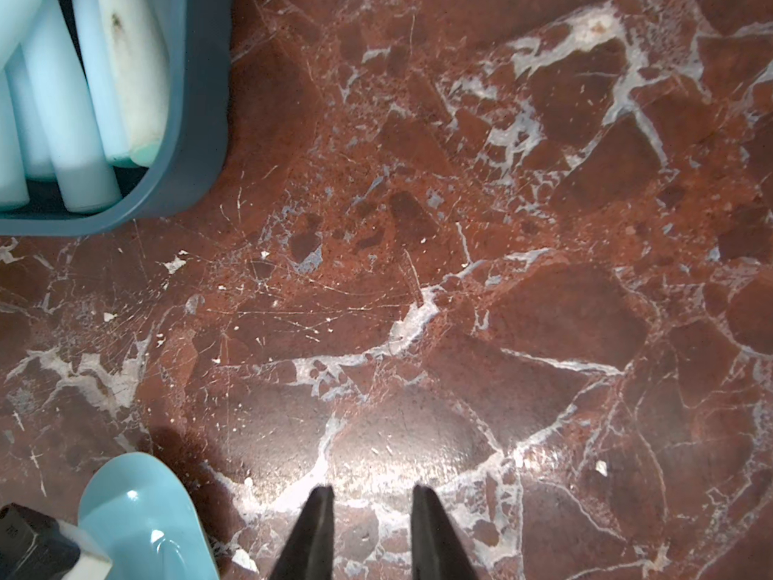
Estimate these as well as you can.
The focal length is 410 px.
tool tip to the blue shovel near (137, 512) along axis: 8.7cm
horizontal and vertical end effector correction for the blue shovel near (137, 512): 13.3cm left and 13.0cm down
